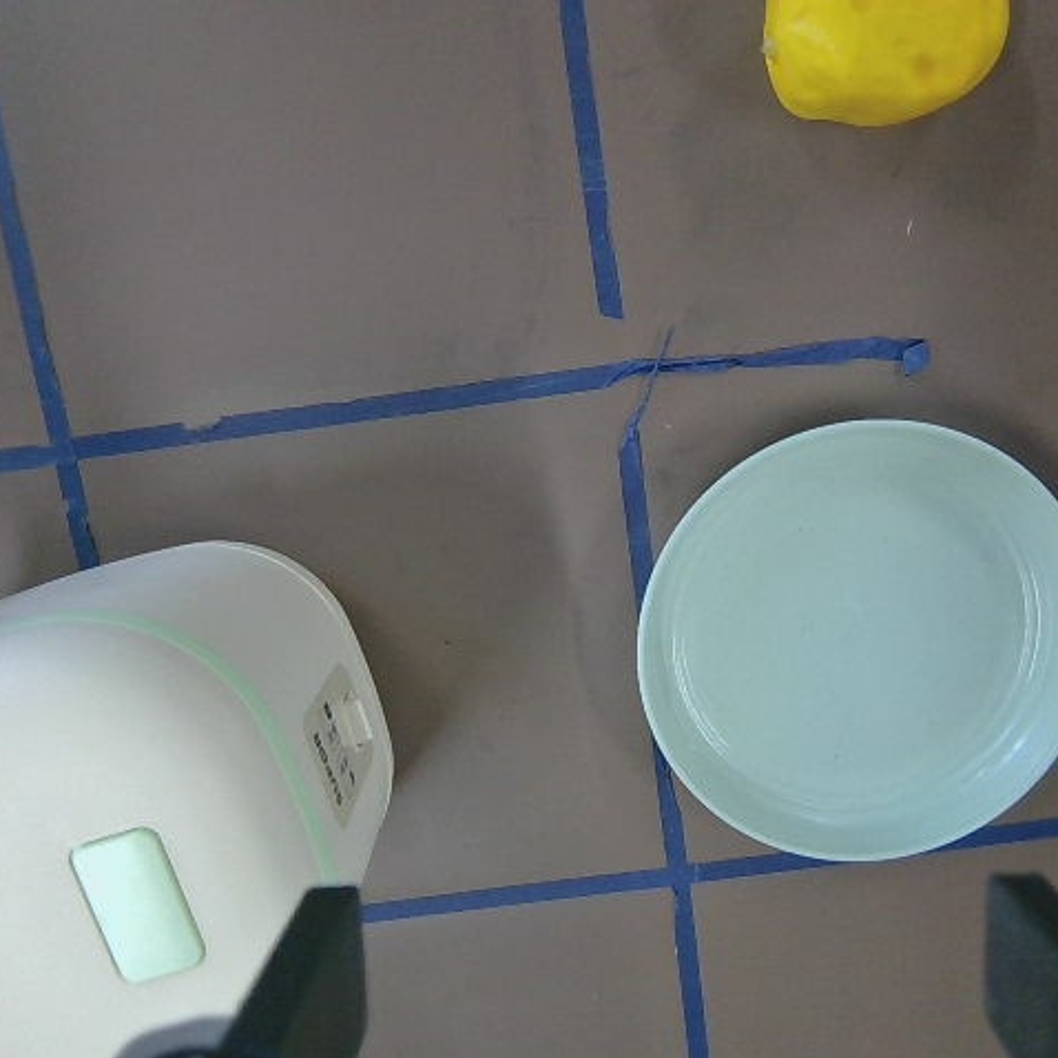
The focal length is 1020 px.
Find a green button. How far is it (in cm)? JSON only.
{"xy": [127, 875], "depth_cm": 28.5}
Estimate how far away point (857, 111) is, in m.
0.39
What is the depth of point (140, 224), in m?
0.42
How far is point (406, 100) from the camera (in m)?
0.42
